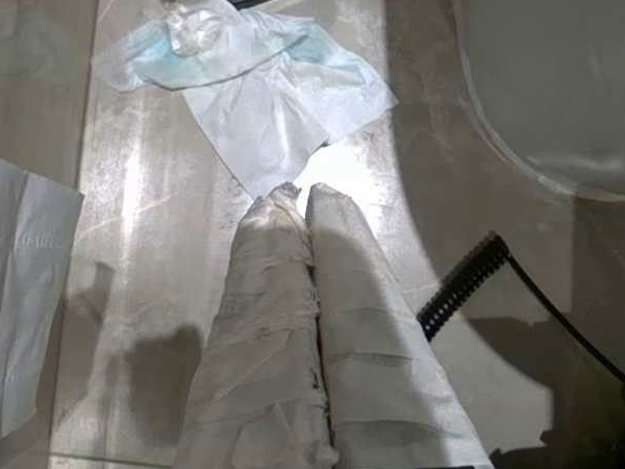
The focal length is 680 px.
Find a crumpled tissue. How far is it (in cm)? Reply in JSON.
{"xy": [246, 73], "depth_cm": 63.8}
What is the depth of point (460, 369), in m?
0.636
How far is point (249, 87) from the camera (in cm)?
63.8
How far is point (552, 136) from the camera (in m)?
0.587
